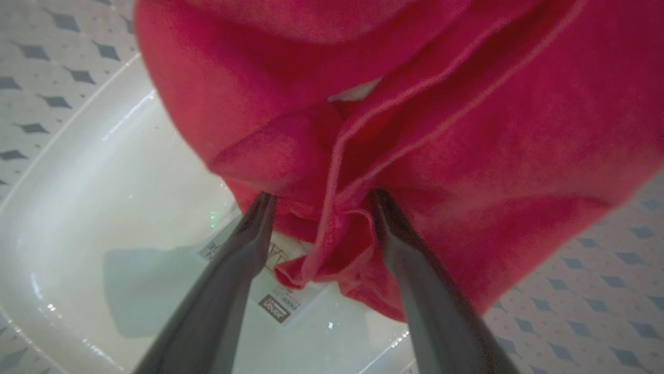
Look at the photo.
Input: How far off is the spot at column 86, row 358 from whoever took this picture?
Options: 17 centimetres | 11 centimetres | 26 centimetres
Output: 11 centimetres
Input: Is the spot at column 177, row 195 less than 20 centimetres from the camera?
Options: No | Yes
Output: Yes
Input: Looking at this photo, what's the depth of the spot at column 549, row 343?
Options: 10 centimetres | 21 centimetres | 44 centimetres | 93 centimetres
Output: 10 centimetres
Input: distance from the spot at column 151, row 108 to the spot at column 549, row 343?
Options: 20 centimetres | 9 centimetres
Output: 20 centimetres
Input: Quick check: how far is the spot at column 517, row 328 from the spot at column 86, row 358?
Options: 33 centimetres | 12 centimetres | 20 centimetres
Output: 20 centimetres
